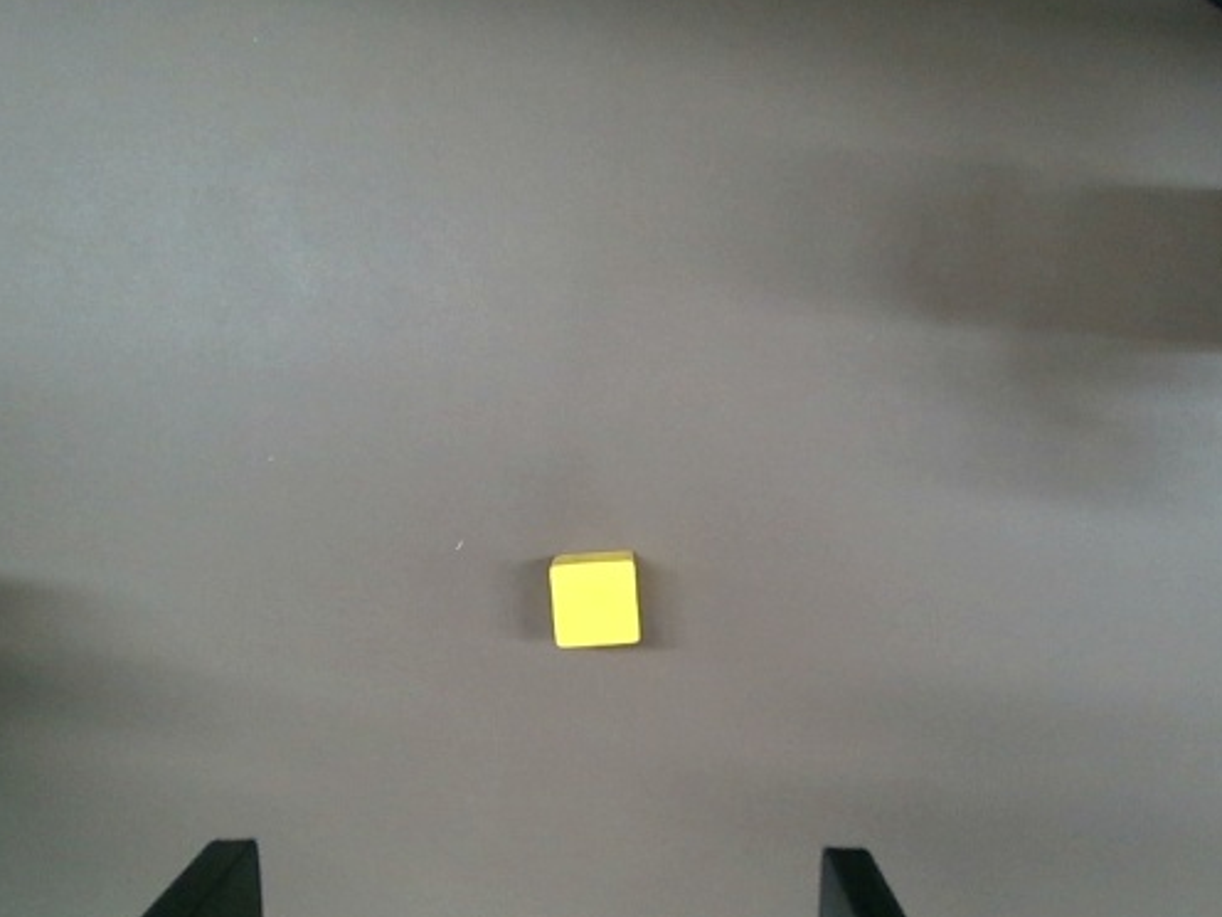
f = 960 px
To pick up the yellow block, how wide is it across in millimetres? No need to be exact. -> 53 mm
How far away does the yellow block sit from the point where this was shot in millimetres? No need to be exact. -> 560 mm
